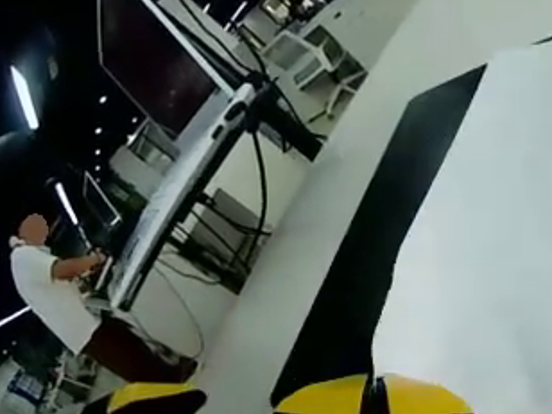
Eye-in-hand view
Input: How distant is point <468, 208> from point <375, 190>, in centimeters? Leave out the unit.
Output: 11.5
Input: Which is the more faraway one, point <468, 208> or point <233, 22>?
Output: point <233, 22>
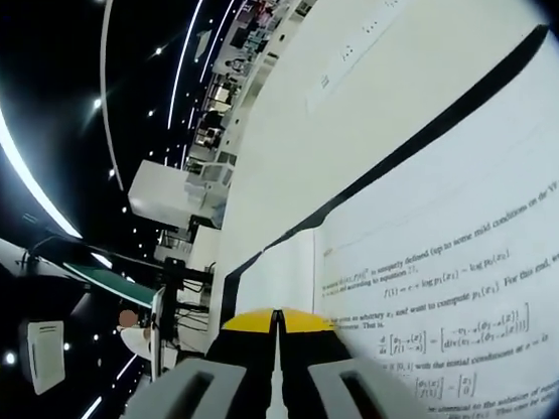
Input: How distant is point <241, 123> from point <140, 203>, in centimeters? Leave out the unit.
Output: 311.2
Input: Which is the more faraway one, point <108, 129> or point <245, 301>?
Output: point <108, 129>
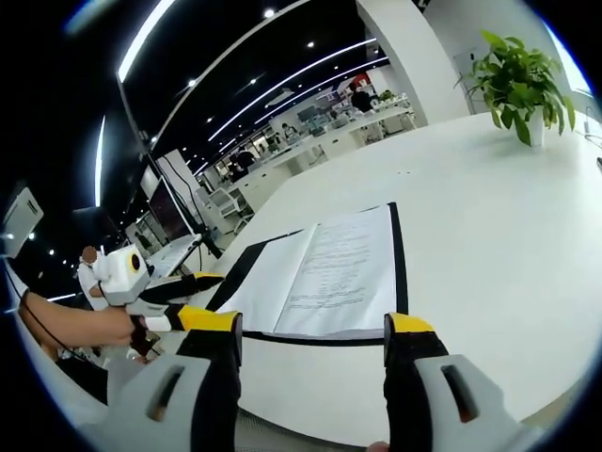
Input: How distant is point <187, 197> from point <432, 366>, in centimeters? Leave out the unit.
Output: 471.4
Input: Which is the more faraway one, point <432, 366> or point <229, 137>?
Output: point <229, 137>
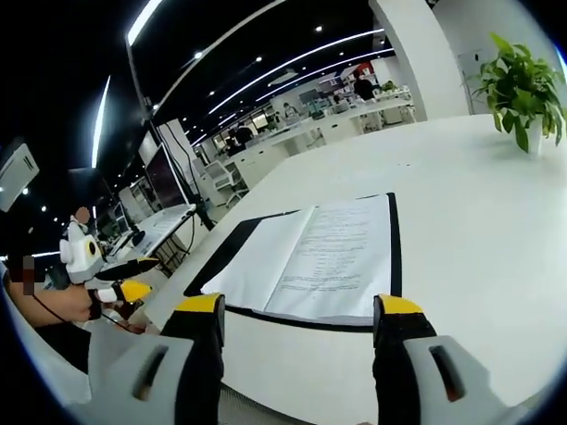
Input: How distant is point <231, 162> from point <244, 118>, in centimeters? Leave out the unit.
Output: 308.9
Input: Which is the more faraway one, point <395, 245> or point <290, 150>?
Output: point <290, 150>
